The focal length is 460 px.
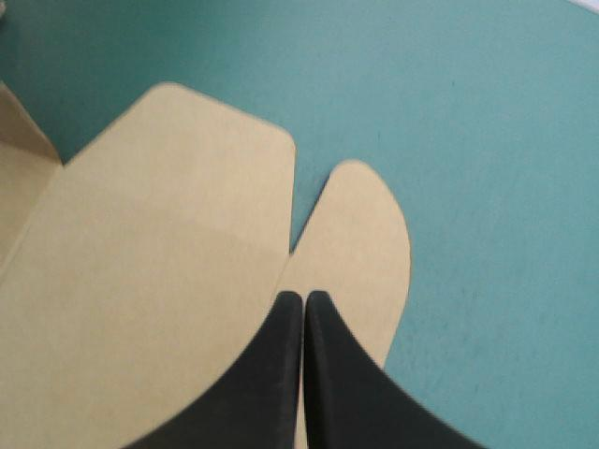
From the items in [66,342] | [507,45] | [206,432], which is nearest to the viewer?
[206,432]

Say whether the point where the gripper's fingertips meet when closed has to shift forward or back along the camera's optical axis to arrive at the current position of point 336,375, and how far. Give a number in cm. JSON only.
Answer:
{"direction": "back", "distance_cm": 4.2}

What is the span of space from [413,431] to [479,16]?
471mm

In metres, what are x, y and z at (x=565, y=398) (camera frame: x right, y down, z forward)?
(0.219, 0.160, 0.382)

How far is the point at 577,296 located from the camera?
40.3 cm

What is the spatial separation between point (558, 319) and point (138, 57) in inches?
16.46

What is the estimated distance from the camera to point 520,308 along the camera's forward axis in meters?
0.392

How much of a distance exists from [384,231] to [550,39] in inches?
10.35

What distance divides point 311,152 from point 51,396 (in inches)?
10.36

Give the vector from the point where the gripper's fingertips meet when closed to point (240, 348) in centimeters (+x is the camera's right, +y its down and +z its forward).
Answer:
(-4.5, 7.8, 22.8)

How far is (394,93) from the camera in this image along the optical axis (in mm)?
419

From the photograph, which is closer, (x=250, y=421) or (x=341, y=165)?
(x=250, y=421)

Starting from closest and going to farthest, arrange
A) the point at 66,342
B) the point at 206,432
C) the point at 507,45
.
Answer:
the point at 206,432
the point at 66,342
the point at 507,45

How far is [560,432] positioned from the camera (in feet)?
1.233

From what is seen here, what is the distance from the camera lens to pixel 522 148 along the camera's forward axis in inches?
16.76

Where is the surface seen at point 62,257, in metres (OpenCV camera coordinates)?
(-0.174, 0.041, 0.343)

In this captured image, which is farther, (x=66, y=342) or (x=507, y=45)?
(x=507, y=45)

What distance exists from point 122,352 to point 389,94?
305 millimetres

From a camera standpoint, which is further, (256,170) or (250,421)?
(256,170)

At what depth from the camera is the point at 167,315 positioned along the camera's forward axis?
0.346 meters

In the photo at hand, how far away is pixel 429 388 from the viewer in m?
0.366

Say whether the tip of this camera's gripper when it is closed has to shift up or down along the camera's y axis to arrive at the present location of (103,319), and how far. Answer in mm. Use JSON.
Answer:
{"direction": "down", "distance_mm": 53}

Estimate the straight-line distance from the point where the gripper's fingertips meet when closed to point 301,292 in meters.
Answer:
0.248

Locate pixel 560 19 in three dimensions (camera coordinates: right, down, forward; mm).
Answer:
(260, -183, 464)

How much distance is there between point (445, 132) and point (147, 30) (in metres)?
0.276

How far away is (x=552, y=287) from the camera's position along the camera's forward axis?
40.1 centimetres

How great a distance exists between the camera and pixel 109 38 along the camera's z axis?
0.392 meters
